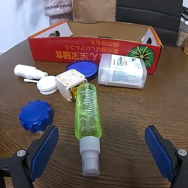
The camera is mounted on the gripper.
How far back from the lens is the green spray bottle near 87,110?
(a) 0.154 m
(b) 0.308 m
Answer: (a)
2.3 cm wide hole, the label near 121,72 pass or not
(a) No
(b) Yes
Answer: (a)
